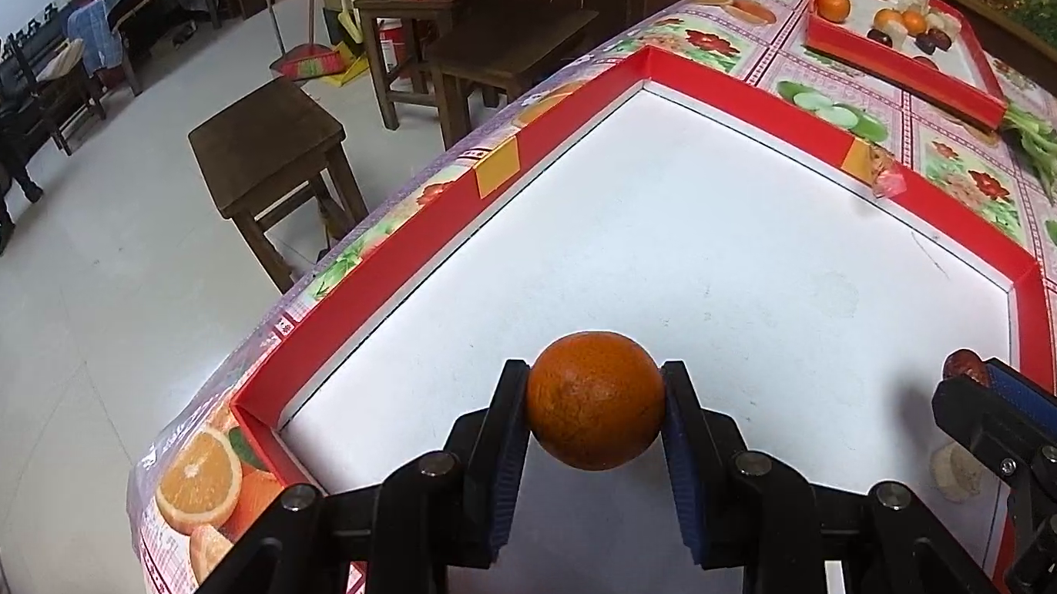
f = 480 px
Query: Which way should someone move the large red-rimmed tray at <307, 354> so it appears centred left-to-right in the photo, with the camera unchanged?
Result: Right.
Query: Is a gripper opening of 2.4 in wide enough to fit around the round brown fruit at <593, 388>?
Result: Yes.
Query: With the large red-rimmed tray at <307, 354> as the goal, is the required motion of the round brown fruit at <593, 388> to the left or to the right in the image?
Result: Left.
